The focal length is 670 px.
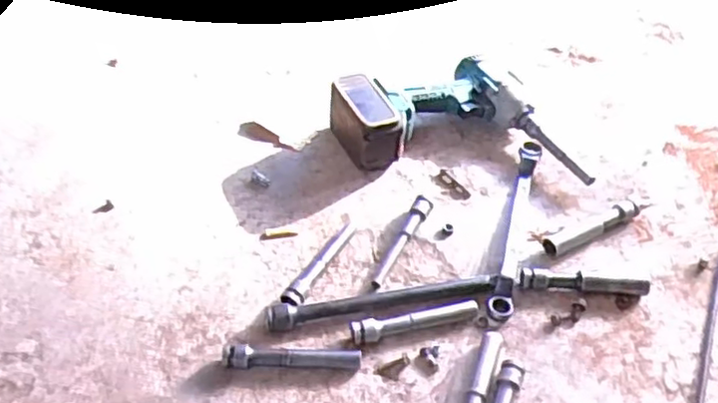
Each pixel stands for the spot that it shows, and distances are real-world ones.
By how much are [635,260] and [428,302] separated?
9.42 inches

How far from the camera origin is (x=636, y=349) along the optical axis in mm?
655

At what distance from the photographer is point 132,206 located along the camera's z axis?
2.546 feet

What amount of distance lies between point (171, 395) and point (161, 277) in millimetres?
139

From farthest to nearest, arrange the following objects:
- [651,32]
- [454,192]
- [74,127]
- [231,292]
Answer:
[651,32], [74,127], [454,192], [231,292]

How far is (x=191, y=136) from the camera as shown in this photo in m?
0.88

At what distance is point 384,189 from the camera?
31.53 inches

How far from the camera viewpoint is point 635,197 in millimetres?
802

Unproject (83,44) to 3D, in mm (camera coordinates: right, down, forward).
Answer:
(-410, -234, 1002)

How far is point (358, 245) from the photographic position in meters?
0.74

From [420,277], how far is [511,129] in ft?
0.91

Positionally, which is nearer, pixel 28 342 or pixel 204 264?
pixel 28 342

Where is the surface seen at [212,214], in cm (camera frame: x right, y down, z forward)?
(-16.7, 1.5, 76.9)

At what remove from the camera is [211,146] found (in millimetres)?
859

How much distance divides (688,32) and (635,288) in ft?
1.89

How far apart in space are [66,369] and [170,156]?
31.2cm

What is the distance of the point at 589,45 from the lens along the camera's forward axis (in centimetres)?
103.5

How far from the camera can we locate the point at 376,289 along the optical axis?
0.70 meters

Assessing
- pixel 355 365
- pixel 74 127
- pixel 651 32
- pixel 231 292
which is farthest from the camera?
pixel 651 32

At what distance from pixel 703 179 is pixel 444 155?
1.049ft

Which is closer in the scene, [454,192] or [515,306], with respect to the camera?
[515,306]

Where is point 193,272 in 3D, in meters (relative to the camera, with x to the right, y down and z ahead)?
(-0.174, 0.075, 0.710)

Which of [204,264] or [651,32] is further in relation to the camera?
[651,32]
